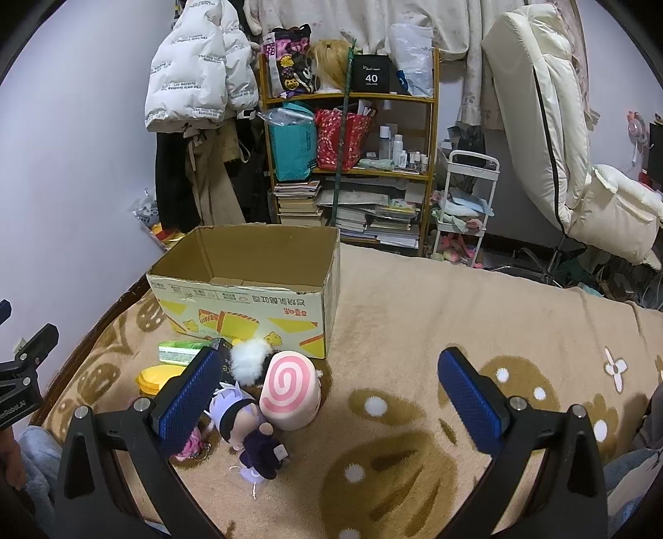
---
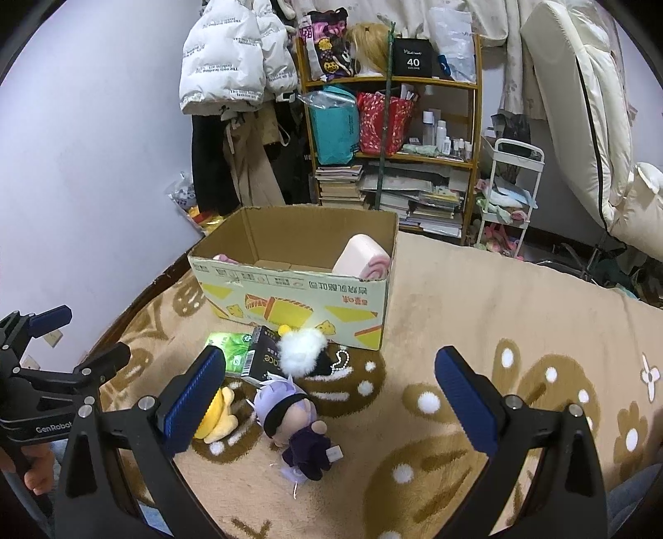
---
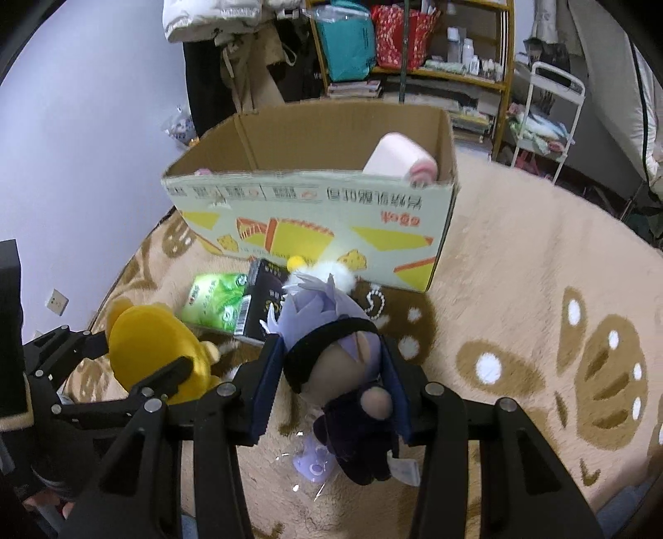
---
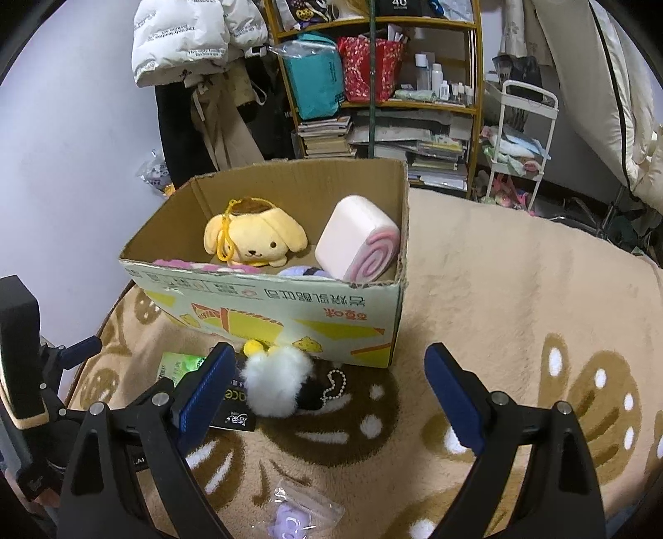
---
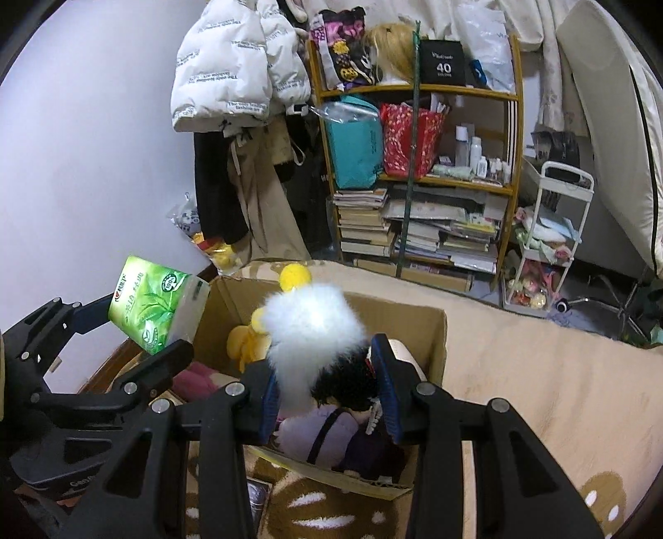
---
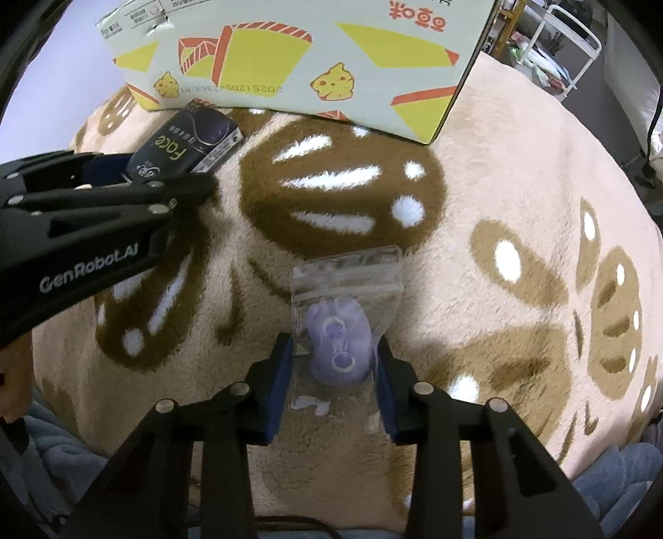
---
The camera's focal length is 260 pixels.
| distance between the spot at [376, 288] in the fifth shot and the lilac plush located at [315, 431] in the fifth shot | 268 mm |
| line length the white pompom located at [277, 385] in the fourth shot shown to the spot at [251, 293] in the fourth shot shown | 67 mm |
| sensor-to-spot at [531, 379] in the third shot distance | 151 mm |
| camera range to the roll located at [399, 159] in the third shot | 201 mm |
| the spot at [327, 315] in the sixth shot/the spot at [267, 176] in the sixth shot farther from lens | the spot at [267, 176] in the sixth shot |
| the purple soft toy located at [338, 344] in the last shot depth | 91 mm |
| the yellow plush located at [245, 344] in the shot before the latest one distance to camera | 242 mm |
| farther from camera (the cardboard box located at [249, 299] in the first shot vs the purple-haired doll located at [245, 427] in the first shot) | the cardboard box |
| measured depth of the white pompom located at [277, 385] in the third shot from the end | 160 mm |
